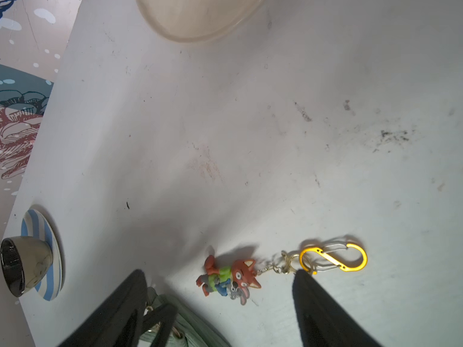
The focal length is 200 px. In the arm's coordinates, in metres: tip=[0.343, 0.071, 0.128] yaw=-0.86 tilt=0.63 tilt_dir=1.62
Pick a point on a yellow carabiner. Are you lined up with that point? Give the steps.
Yellow carabiner: pixel (317, 250)
Going straight down, the gripper lands at: (281, 210)
Error right in the picture: about 0.033 m
Error up in the picture: about -0.029 m
Picture right, in the arm's axes = (cos(yaw), sin(yaw)) = (cos(-0.86), sin(-0.86)) = (0.652, -0.758)
Picture up, in the arm's axes = (-sin(yaw), cos(yaw)) = (0.758, 0.652)
Move = error right * picture right + error up * picture up = 0.033 * (0.652, -0.758) + (-0.029) * (0.758, 0.652) = (0.000, -0.044) m
Target = tip + move = (0.343, 0.071) + (0.000, -0.044) = (0.343, 0.027) m
Distance to move = sqrt(0.000^2 + (-0.044)^2) = 0.044 m
Lined up (within 0.02 m)? 0.044 >= 0.02, so no
